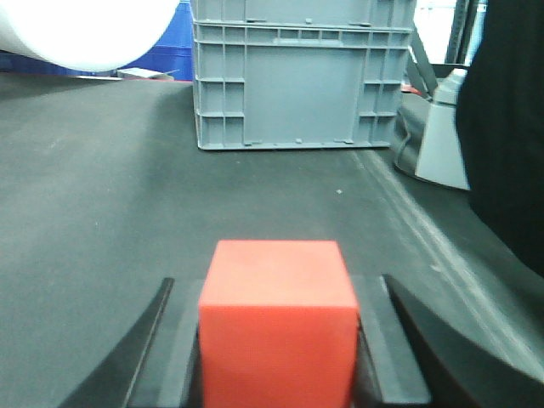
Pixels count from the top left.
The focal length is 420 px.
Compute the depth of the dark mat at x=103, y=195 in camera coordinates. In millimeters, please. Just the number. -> 645
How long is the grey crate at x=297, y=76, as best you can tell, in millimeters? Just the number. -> 395
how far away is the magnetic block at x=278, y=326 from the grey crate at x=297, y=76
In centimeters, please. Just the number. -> 75.4
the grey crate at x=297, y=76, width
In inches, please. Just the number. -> 8.8
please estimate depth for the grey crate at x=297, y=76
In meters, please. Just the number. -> 0.799
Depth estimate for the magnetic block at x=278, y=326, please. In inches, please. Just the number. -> 3.4
